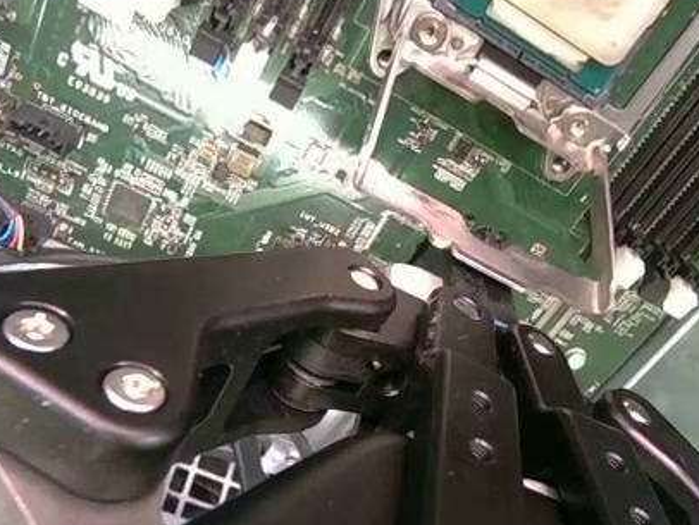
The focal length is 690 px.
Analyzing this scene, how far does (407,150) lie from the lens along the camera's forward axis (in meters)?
0.191

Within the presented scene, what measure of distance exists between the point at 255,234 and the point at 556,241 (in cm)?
9.0

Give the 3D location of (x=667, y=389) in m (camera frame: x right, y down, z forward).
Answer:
(0.098, 0.039, 0.200)

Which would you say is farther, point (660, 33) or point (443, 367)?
point (660, 33)

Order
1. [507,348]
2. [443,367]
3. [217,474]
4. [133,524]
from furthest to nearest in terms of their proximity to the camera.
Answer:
[217,474]
[507,348]
[443,367]
[133,524]

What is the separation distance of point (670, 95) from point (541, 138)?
35mm

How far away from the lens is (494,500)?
73 mm

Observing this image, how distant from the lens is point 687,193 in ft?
0.615

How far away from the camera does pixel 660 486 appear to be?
0.332 feet

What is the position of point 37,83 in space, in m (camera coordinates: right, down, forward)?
(-0.081, -0.047, 0.189)

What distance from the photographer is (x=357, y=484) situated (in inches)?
2.98

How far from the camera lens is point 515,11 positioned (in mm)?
164

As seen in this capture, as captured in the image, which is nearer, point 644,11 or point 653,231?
point 644,11

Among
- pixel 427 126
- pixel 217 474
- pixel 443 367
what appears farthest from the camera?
pixel 217 474

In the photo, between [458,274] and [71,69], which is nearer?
[458,274]

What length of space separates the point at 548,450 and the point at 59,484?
0.064 metres

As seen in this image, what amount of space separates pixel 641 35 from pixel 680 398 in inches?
4.08

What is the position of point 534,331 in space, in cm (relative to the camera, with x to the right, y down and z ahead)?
(3.7, 1.4, 13.5)

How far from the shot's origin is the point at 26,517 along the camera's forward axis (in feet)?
0.213

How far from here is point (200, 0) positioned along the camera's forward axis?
17.1 centimetres

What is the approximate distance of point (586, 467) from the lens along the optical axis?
0.284ft

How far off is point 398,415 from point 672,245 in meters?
0.133

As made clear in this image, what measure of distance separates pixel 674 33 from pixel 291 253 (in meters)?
0.121
